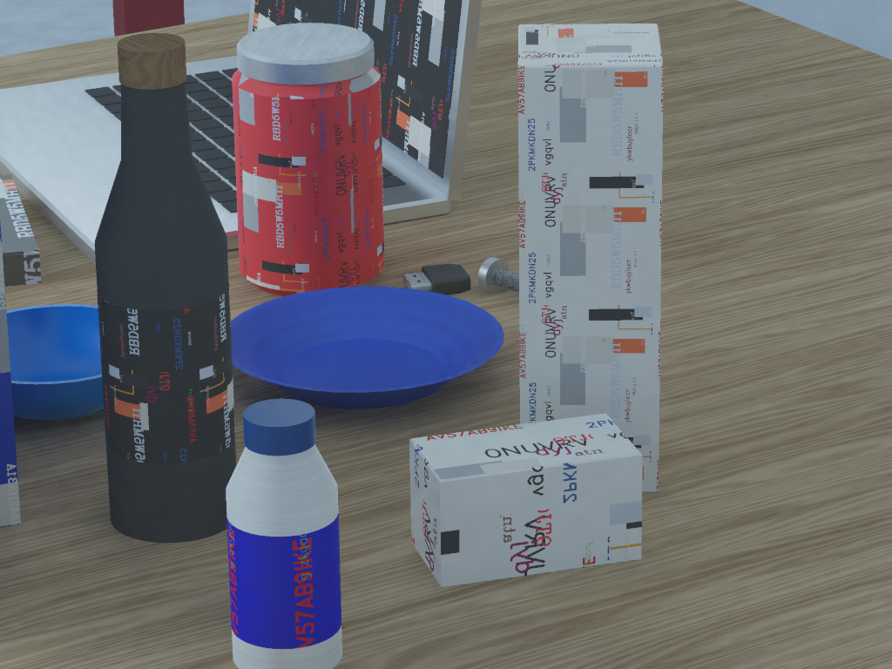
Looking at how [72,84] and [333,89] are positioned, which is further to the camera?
[72,84]

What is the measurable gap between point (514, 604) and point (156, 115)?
10.55 inches

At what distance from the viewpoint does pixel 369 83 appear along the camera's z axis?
175.9 cm

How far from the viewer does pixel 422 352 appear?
1701mm

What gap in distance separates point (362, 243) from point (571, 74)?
1.113 ft

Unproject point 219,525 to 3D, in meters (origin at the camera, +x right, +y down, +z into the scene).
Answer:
(-0.105, 0.089, 1.507)

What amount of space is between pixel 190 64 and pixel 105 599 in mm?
772

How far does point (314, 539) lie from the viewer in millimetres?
1352

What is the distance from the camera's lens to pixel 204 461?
4.888ft

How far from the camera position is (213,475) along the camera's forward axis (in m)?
1.496

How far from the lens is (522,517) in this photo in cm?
145.0

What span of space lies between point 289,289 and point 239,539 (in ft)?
1.442

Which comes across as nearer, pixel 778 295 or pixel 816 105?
pixel 778 295

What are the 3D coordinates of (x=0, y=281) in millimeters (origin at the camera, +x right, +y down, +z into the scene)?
(-202, -24, 1474)

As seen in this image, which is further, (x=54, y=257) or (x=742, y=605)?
(x=54, y=257)

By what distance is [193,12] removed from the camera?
5.579 m

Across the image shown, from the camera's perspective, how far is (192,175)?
4.778 feet
